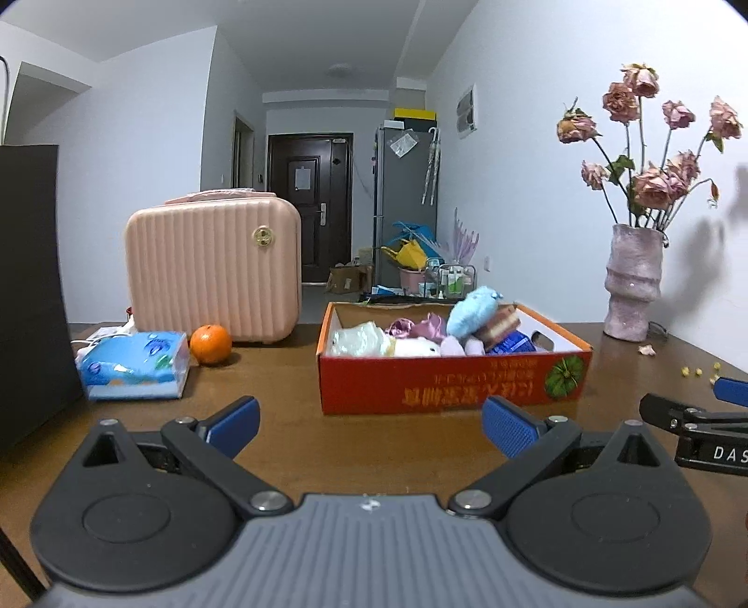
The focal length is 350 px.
Operator: To blur out the tissue pack for privacy, which half of the image should I blur, right or left?
Robot: Left.
Operator: Tracing a straight line with your finger from the light blue plush toward the tissue pack, do you move left or right?
Robot: Left.
